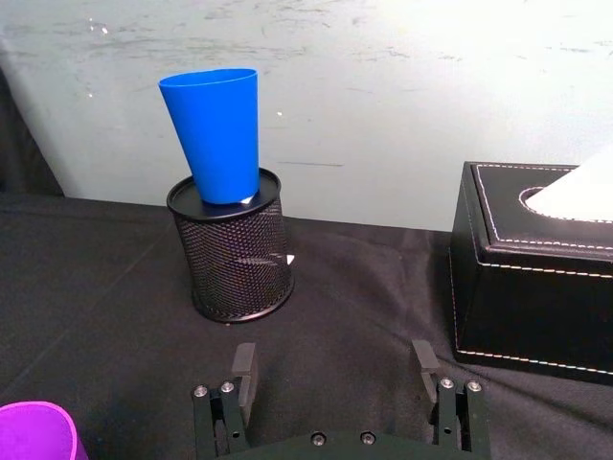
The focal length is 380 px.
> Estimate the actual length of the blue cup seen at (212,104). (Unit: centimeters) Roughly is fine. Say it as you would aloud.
nine centimetres
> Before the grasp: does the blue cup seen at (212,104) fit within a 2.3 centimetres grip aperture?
no
